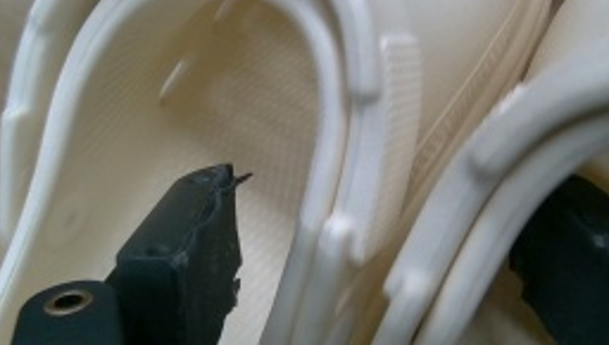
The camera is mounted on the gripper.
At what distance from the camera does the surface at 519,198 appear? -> 7.1 centimetres
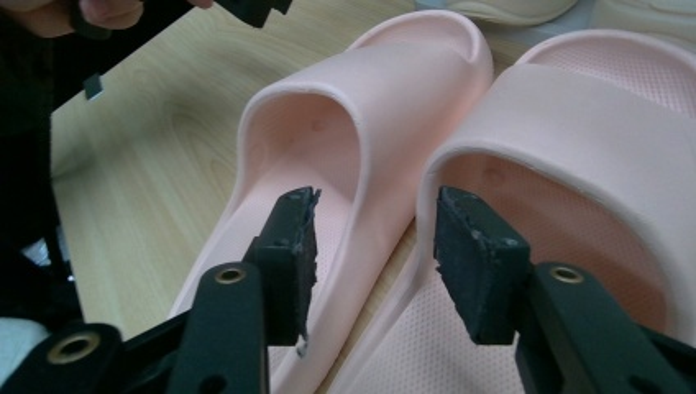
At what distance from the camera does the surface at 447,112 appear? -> 18.3 centimetres
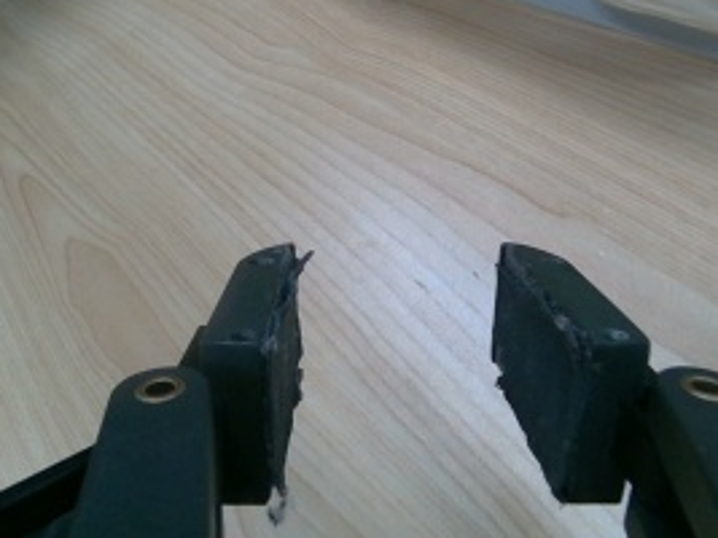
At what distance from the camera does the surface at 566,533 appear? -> 14.4 centimetres
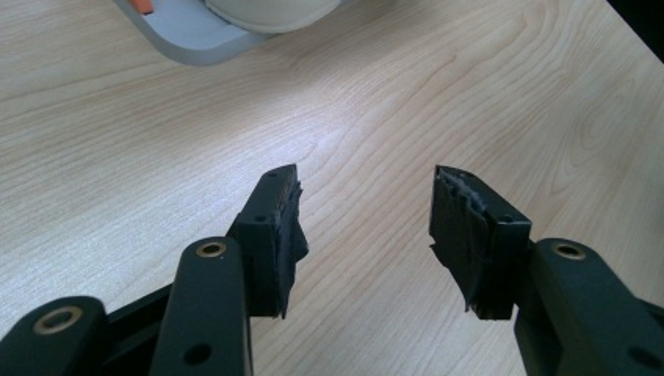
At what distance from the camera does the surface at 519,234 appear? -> 7.3 centimetres
